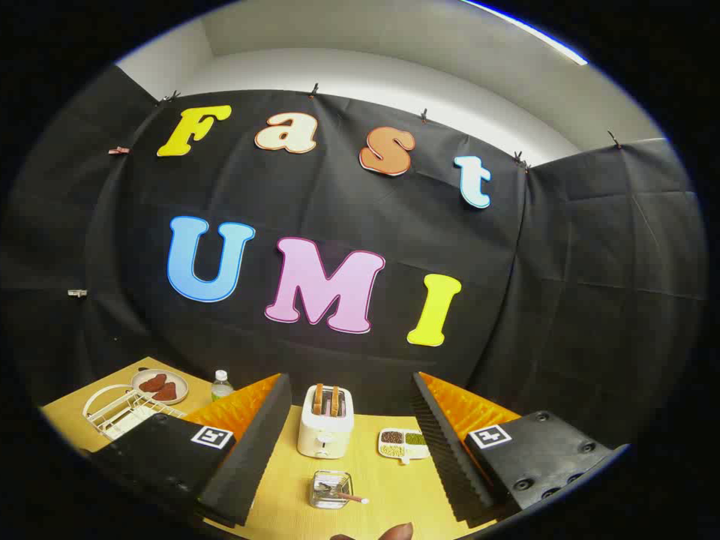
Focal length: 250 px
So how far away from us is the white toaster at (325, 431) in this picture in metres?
0.408 meters.
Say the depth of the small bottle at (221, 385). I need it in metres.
0.465 meters.
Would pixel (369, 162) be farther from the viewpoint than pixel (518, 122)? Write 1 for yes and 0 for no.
0
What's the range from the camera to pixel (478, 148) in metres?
0.898 meters.
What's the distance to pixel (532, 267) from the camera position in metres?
0.850 meters.
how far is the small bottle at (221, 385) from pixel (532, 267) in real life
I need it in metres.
1.175 meters.
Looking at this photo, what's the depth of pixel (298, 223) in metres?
0.763 meters.
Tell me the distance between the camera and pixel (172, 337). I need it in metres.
0.670 meters.
